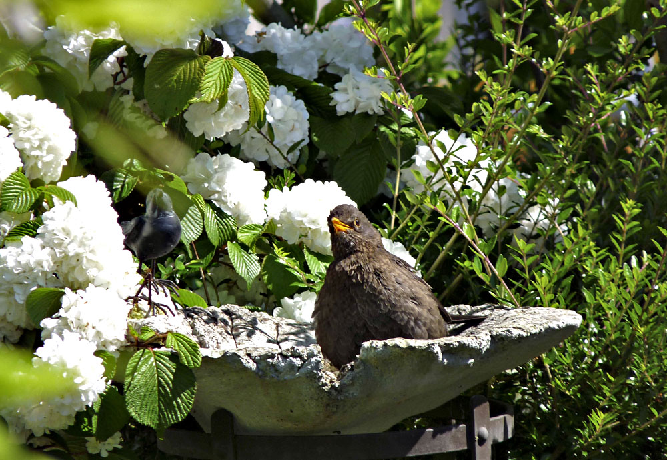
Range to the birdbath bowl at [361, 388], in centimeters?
89.3 centimeters from the camera.
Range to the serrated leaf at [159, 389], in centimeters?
92.8 centimeters from the camera.
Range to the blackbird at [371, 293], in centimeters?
101.4 centimeters from the camera.
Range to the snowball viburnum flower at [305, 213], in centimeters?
116.3 centimeters from the camera.
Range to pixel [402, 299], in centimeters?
101.5 centimeters from the camera.
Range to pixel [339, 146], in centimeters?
131.7 centimeters from the camera.
